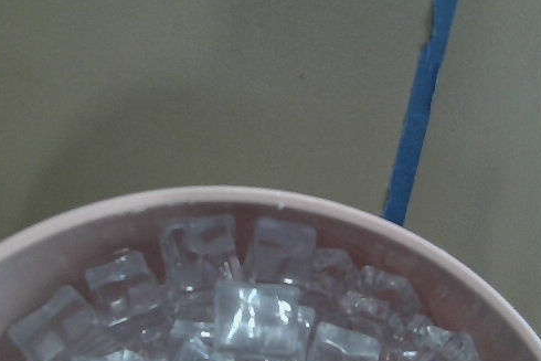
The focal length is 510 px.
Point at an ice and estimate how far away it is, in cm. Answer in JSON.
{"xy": [280, 252], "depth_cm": 16.1}
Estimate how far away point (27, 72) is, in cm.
20.3
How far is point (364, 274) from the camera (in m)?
0.167
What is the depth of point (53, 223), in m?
0.115
